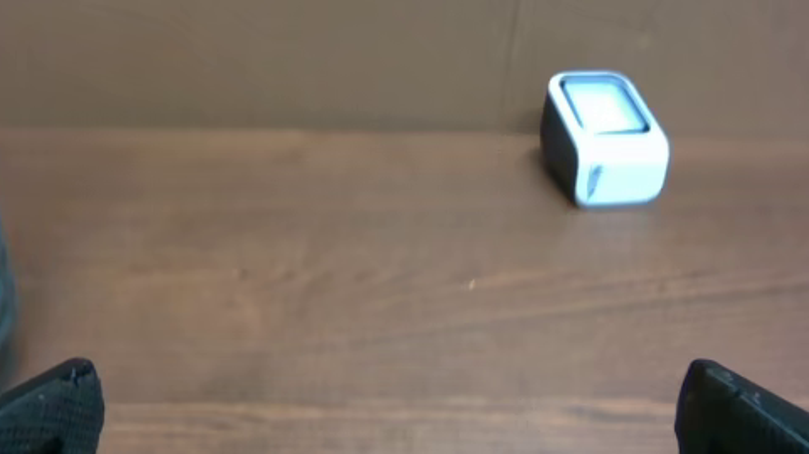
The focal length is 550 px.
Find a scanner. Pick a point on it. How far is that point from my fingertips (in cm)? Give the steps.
Where the fingertips would meet: at (375, 389), depth: about 9.5 cm
Scanner: at (606, 140), depth: about 49.5 cm
Forward = object depth - fingertip depth = 49.5 - 9.5 = 40.0 cm
Right of the fingertips: about 20.6 cm
Down from the fingertips: about -8.5 cm
Distance = sqrt(forward^2 + right^2 + down^2) = sqrt(40.0^2 + 20.6^2 + (-8.5)^2) = 45.8 cm
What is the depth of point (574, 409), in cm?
32.5
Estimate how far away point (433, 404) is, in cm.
32.6
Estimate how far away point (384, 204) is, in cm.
51.0
